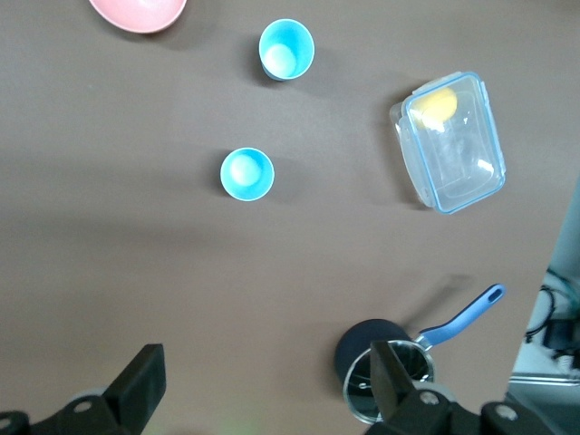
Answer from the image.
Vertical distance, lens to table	0.591 metres.
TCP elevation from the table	0.444 metres.
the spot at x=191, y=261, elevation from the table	0.000 metres.
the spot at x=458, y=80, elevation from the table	0.058 metres.
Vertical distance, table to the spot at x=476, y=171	0.053 metres.
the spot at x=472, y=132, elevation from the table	0.052 metres.
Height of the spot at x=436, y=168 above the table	0.053 metres.
